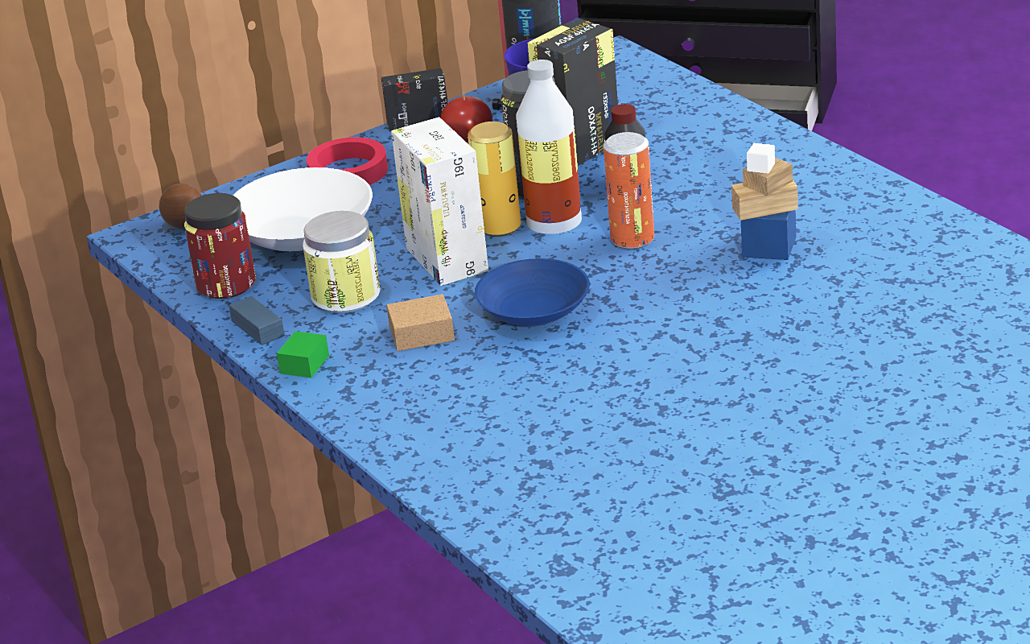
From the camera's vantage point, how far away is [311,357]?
2.572 m

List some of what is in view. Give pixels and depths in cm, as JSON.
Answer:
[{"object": "bowl", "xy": [298, 203], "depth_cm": 291.3}, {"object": "box", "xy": [440, 200], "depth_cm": 267.2}]

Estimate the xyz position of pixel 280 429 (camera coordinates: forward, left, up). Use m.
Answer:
(3.652, 0.371, -0.170)

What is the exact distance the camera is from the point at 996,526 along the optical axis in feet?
7.348

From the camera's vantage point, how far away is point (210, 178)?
3.391 m

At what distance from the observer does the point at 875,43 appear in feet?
17.094

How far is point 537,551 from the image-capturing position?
226.9 cm

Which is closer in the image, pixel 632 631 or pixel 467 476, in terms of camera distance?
pixel 632 631

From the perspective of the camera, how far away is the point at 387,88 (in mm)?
3054

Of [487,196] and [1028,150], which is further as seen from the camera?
[1028,150]

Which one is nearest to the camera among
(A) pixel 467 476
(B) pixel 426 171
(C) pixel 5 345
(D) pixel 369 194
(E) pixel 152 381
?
(A) pixel 467 476

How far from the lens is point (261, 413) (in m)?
3.618

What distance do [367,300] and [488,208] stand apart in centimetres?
20.6

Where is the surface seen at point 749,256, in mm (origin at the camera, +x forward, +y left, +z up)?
(2717, -276, 77)

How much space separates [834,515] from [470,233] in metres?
0.640

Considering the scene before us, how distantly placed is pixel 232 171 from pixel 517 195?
73.9 centimetres

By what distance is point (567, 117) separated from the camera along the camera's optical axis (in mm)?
2745

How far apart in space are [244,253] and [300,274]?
8.4 centimetres
